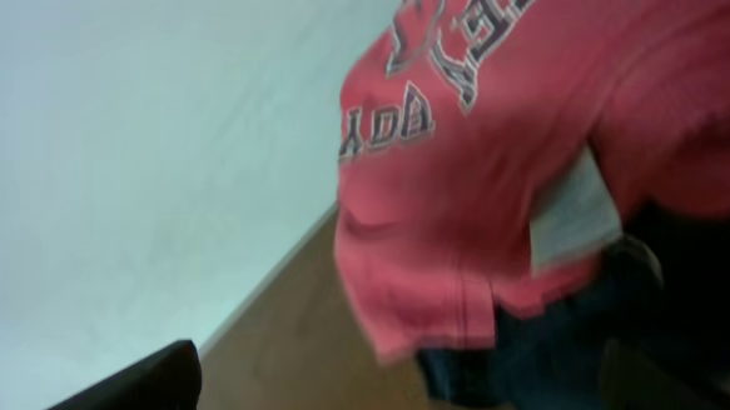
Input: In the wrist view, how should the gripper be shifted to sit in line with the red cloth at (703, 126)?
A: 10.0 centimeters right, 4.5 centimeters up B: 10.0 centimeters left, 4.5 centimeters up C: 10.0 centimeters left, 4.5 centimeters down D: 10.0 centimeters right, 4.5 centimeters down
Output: A
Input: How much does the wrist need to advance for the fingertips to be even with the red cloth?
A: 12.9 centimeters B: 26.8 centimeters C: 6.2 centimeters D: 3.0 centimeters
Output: C
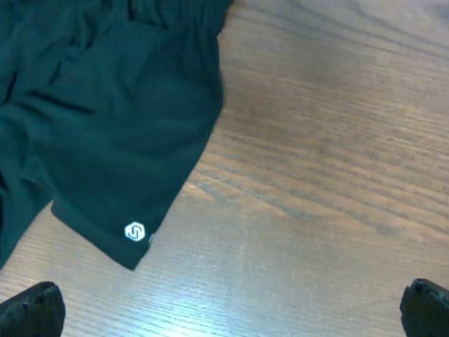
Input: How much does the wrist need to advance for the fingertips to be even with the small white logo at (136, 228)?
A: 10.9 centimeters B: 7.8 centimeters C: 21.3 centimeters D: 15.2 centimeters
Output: C
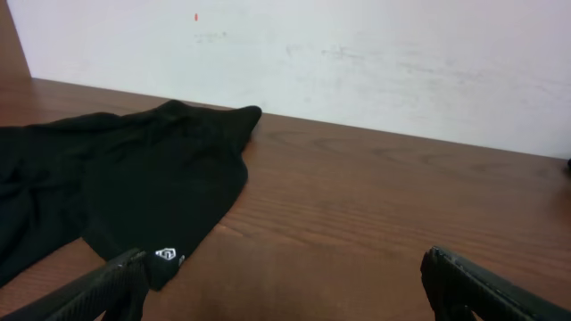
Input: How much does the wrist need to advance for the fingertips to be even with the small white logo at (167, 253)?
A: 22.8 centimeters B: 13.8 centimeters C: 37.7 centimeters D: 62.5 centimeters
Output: B
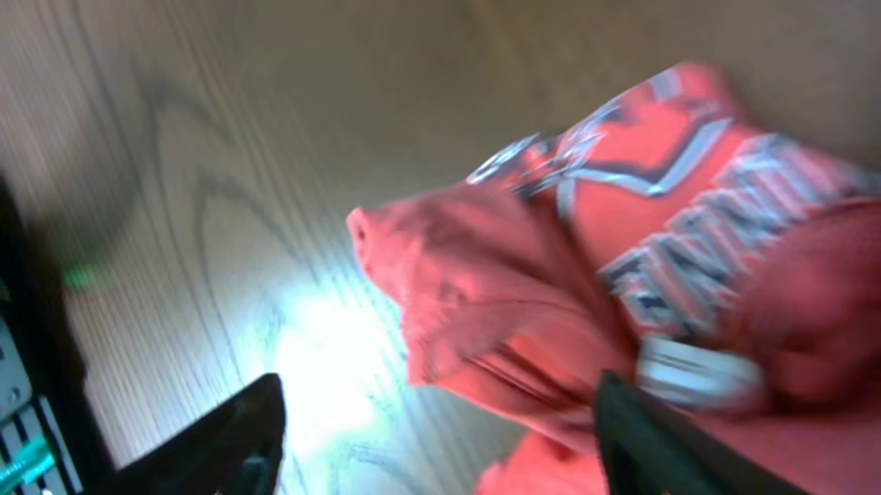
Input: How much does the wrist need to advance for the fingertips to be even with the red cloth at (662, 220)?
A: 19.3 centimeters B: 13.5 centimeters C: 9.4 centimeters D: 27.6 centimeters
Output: C
